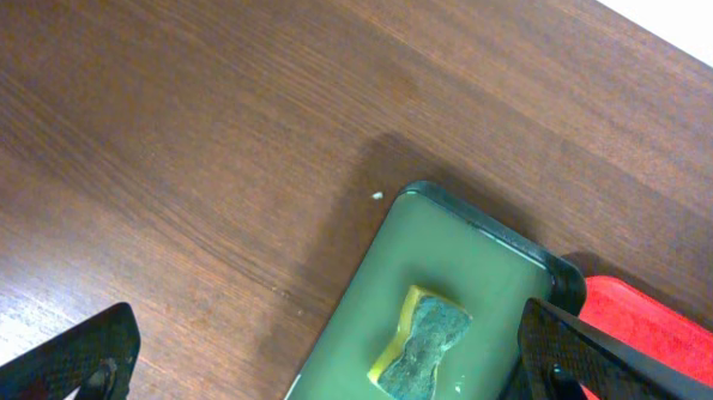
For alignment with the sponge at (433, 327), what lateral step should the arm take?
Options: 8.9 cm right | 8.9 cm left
8.9 cm right
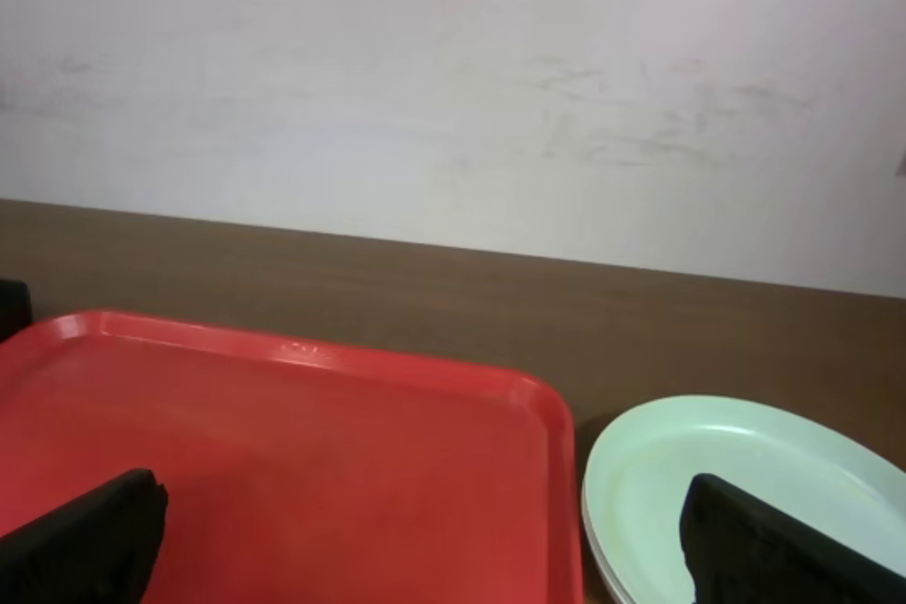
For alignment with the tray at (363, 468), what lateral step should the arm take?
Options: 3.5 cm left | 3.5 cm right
3.5 cm left
